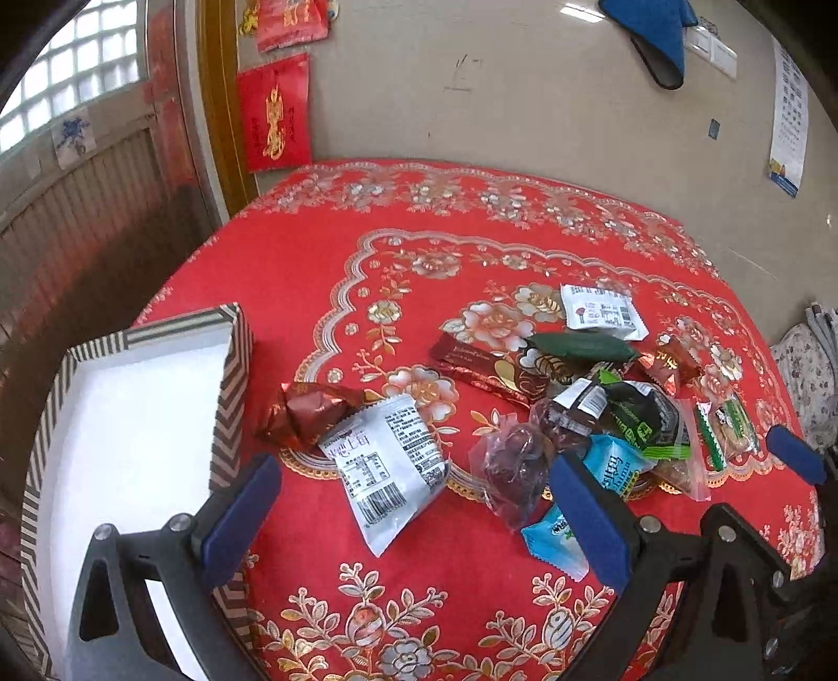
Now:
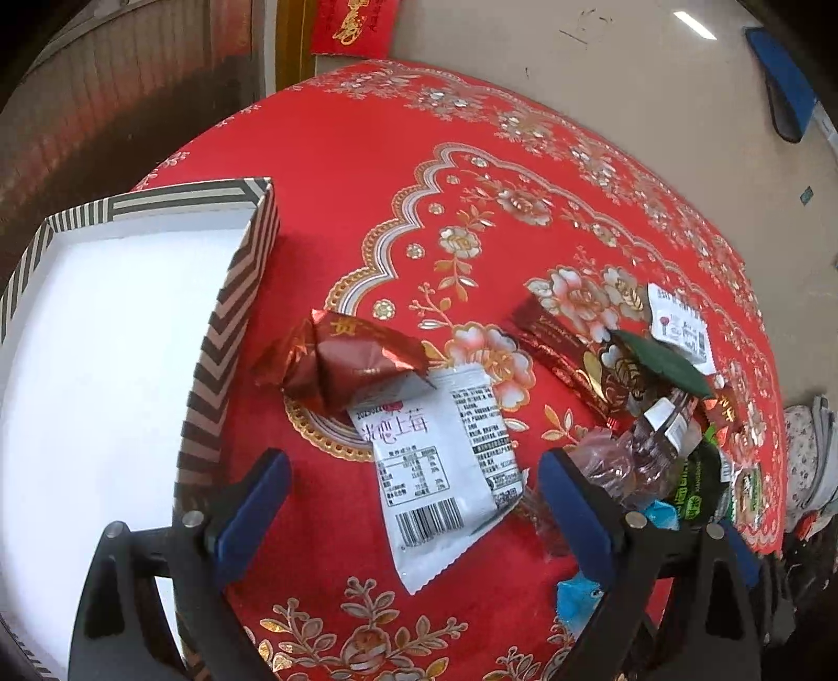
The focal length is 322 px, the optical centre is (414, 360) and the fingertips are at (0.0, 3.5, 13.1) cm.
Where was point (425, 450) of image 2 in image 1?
[369, 455]
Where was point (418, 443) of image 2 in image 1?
[364, 452]
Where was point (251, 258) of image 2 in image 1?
[237, 360]
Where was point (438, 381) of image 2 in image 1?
[375, 411]
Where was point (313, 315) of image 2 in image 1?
[282, 386]
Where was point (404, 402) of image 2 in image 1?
[353, 429]
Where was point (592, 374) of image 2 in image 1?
[504, 376]
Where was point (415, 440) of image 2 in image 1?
[362, 451]
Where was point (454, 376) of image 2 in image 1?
[387, 405]
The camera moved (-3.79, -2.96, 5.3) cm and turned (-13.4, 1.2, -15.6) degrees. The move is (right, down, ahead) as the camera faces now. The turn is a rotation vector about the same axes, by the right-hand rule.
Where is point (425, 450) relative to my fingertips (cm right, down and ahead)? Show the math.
Match in image 1: (369, 455)
Lens distortion: small
Corrected for the turn = (369, 455) rotated by (13.4, -1.2, 15.6) degrees = (351, 362)
Disparity in y = 362 - 450 = -88 px
Pixels from centre = 362 - 360 = 2 px
Depth = (focal length · move down - pixels from centre · move ahead) / disparity = (322 · (-2.96) - 2 · 5.3) / (-88) = (-953.12 - 10.6) / (-88) = -963.72 / (-88) = 11.0 cm
Right of the camera = (x - centre x) · depth / focal length = (425 - 414) · 11.0 / 322 = 0.4 cm
Down from the camera = (y - centre y) · depth / focal length = (450 - 360) · 11.0 / 322 = 3.1 cm
Offset = (right, down, depth) - fingertips = (0.4, 3.1, 11.0) - (0.0, 3.5, 13.1) = (0.4, -0.4, -2.1) cm
Between the fingers? yes
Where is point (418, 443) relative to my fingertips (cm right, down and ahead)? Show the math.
Match in image 1: (364, 452)
Lens distortion: small
Corrected for the turn = (364, 452) rotated by (13.4, -1.2, 15.6) degrees = (347, 358)
Disparity in y = 358 - 443 = -85 px
Pixels from centre = 358 - 360 = -2 px
Depth = (focal length · move down - pixels from centre · move ahead) / disparity = (322 · (-2.96) - (-2) · 5.3) / (-85) = (-953.12 - (-10.6)) / (-85) = -942.52 / (-85) = 11.1 cm
Right of the camera = (x - centre x) · depth / focal length = (418 - 414) · 11.1 / 322 = 0.1 cm
Down from the camera = (y - centre y) · depth / focal length = (443 - 360) · 11.1 / 322 = 2.9 cm
Offset = (right, down, depth) - fingertips = (0.1, 2.9, 11.1) - (0.0, 3.5, 13.1) = (0.1, -0.6, -2.0) cm
Between the fingers? maybe
